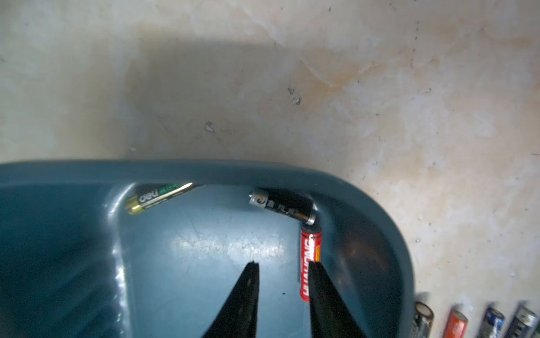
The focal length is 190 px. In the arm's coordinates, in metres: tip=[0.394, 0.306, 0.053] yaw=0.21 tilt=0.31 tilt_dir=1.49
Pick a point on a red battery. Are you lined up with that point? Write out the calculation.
Red battery: at (310, 231)
Going straight down, the gripper lands at: (277, 238)
Gap right in the picture ≈ 0.020 m
Gap up in the picture ≈ 0.008 m
Picture right, in the arm's axes = (cos(yaw), sin(yaw)) = (cos(0.21), sin(0.21)) = (0.978, 0.208)
Picture up, in the arm's axes = (-sin(yaw), cos(yaw)) = (-0.208, 0.978)
Move = gap right * picture right + gap up * picture up = 0.020 * (0.978, 0.208) + 0.008 * (-0.208, 0.978) = (0.018, 0.012) m
New position = tip + move = (0.394, 0.306) + (0.018, 0.012) = (0.412, 0.318) m
Distance to move = sqrt(0.018^2 + 0.012^2) = 0.022 m
Lined up (within 0.02 m)? 0.022 >= 0.02, so no
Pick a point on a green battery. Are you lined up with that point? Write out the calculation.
Green battery: at (152, 194)
Going straight down, the gripper lands at: (277, 238)
Gap right in the picture ≈ -0.073 m
Gap up in the picture ≈ 0.034 m
Picture right, in the arm's axes = (cos(yaw), sin(yaw)) = (cos(0.21), sin(0.21)) = (0.978, 0.208)
Picture up, in the arm's axes = (-sin(yaw), cos(yaw)) = (-0.208, 0.978)
Move = gap right * picture right + gap up * picture up = -0.073 * (0.978, 0.208) + 0.034 * (-0.208, 0.978) = (-0.078, 0.018) m
New position = tip + move = (0.394, 0.306) + (-0.078, 0.018) = (0.316, 0.324) m
Distance to move = sqrt((-0.078)^2 + 0.018^2) = 0.080 m
Lined up (within 0.02 m)? 0.080 >= 0.02, so no
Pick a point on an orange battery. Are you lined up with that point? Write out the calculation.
Orange battery: at (458, 317)
Going straight down, the gripper lands at: (277, 238)
Gap right in the picture ≈ 0.150 m
Gap up in the picture ≈ -0.074 m
Picture right, in the arm's axes = (cos(yaw), sin(yaw)) = (cos(0.21), sin(0.21)) = (0.978, 0.208)
Picture up, in the arm's axes = (-sin(yaw), cos(yaw)) = (-0.208, 0.978)
Move = gap right * picture right + gap up * picture up = 0.150 * (0.978, 0.208) + (-0.074) * (-0.208, 0.978) = (0.162, -0.041) m
New position = tip + move = (0.394, 0.306) + (0.162, -0.041) = (0.556, 0.265) m
Distance to move = sqrt(0.162^2 + (-0.041)^2) = 0.167 m
Lined up (within 0.02 m)? 0.167 >= 0.02, so no
